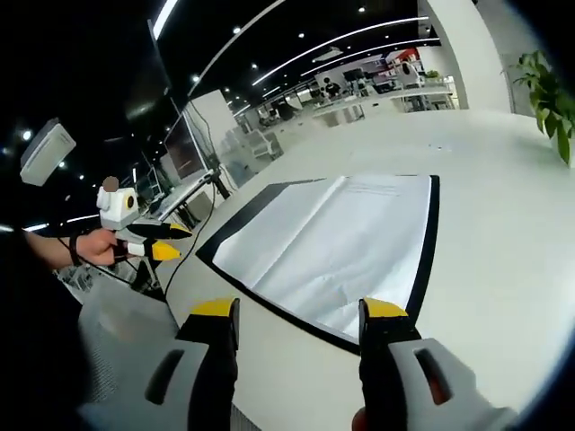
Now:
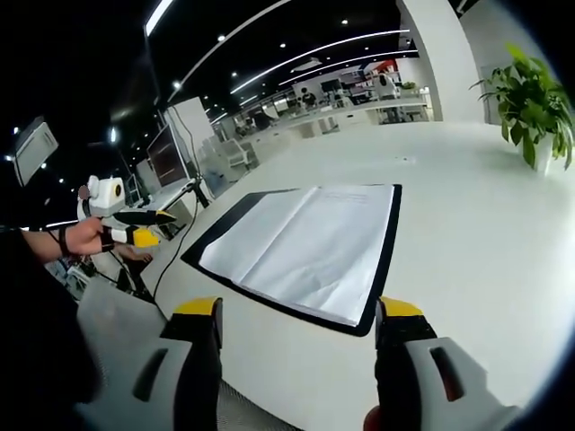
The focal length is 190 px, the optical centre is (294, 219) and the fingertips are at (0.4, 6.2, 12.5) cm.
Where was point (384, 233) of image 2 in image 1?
[424, 232]
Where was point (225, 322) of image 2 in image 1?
[240, 324]
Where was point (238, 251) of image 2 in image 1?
[255, 250]
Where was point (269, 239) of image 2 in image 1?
[289, 235]
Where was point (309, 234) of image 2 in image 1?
[336, 231]
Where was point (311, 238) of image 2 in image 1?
[338, 235]
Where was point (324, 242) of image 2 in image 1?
[353, 241]
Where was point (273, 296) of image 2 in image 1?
[289, 307]
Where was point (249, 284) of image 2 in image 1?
[263, 290]
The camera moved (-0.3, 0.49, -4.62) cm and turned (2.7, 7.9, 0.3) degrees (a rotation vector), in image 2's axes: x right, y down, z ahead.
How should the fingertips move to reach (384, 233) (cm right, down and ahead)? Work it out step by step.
In image 1: (424, 232)
Lens distortion: too large to triangulate
Depth ≈ 26.1 cm
Right of the camera ≈ 13.5 cm
Down from the camera ≈ 2.1 cm
From the fingertips = (right, down, depth) - fingertips = (13.5, 2.1, 26.1) - (0.4, 6.2, 12.5) = (13.1, -4.1, 13.6) cm
Is that point where the fingertips would close? no
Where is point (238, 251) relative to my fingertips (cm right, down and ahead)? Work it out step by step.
In image 1: (255, 250)
Lens distortion: too large to triangulate
Depth ≈ 36.1 cm
Right of the camera ≈ -11.1 cm
Down from the camera ≈ 6.4 cm
From the fingertips = (right, down, depth) - fingertips = (-11.1, 6.4, 36.1) - (0.4, 6.2, 12.5) = (-11.5, 0.2, 23.6) cm
Is that point where the fingertips would close? no
